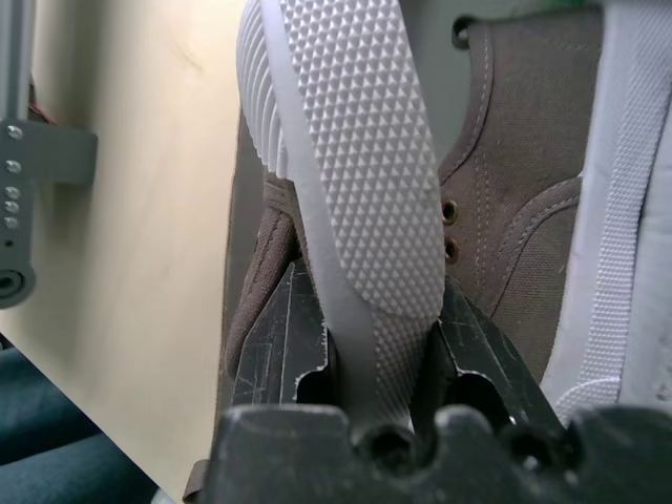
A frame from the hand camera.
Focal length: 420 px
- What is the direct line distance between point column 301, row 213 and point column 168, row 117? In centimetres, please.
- I get 23.6 cm.
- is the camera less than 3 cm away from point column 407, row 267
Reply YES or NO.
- NO
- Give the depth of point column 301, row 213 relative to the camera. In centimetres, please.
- 6.4 cm from the camera.
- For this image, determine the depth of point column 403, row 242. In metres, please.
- Point column 403, row 242 sits about 0.061 m away.
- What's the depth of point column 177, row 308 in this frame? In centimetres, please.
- Roughly 26.5 cm from the viewpoint.
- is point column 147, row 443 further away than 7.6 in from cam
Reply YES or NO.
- YES
